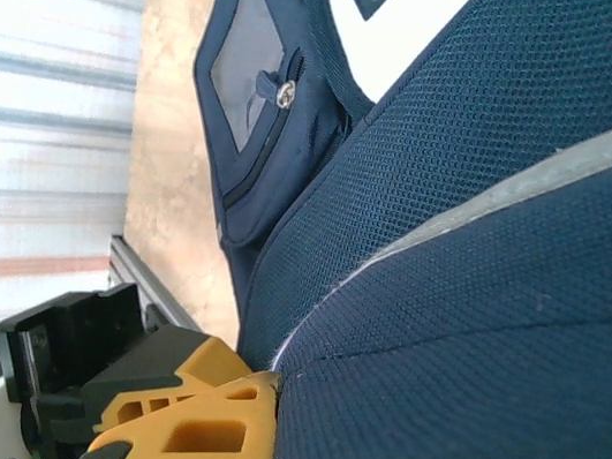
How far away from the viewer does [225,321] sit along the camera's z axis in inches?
17.03

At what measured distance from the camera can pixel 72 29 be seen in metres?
0.61

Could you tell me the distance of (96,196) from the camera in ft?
2.30

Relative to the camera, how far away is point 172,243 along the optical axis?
1.776ft

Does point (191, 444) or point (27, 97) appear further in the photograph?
point (27, 97)

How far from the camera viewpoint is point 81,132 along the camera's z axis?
66.0cm

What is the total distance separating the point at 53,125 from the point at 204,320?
0.39 metres

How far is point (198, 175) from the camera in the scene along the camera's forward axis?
0.47 meters

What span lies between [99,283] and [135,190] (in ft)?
0.65

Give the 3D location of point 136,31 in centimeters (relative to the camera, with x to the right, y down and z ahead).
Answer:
(-25.5, -29.8, 66.2)

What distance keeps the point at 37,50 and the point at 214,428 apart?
2.271 feet

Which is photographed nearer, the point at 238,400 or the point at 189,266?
the point at 238,400

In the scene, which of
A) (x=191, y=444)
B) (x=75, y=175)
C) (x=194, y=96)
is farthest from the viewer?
(x=75, y=175)

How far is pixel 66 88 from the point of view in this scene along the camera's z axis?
63.1 centimetres

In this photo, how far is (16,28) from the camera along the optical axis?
57.5cm

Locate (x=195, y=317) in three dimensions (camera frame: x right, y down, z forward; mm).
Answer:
(-121, 96, 488)

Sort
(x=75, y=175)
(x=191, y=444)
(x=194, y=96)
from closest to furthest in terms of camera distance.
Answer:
(x=191, y=444) → (x=194, y=96) → (x=75, y=175)

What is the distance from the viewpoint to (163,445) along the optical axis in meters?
0.06

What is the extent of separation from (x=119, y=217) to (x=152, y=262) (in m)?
0.18

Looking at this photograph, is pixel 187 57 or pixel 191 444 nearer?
pixel 191 444

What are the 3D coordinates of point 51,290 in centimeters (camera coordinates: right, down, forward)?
(-41.1, 9.8, 70.9)

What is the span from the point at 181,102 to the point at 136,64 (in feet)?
0.76
